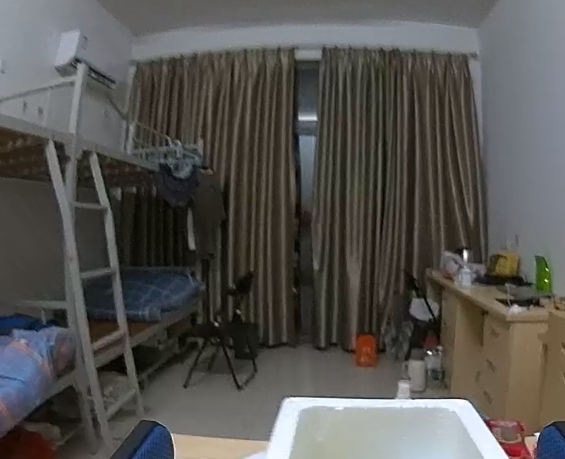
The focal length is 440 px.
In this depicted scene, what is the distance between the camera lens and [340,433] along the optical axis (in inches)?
14.55

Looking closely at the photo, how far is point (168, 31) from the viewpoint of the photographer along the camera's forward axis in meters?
4.042

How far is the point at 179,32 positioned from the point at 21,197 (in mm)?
2328

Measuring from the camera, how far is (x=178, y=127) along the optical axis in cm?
397.6

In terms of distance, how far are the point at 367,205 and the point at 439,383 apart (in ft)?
5.376

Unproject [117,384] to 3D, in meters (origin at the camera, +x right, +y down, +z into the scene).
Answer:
(-0.934, 0.806, 2.163)

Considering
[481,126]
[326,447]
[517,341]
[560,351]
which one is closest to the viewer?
[326,447]

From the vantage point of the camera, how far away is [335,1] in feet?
11.474

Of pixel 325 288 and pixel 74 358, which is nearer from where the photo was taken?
pixel 74 358

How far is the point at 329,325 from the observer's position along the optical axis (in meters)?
3.714

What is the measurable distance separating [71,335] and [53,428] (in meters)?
0.577

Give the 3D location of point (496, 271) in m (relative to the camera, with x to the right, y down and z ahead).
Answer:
(1.460, 0.259, 2.722)

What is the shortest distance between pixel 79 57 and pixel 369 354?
3290 millimetres

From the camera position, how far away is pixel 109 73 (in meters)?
3.709

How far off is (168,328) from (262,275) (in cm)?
96.8

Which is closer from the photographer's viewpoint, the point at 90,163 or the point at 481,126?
the point at 90,163

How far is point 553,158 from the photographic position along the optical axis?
2.249 meters

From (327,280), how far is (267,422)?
169.5cm

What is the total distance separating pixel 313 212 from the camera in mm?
3810

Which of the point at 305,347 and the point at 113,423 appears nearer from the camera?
the point at 113,423

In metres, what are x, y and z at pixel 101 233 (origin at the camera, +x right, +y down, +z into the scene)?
(-1.628, -0.009, 3.665)

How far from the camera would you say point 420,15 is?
11.754 feet

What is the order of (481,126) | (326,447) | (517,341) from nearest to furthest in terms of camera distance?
(326,447) < (517,341) < (481,126)
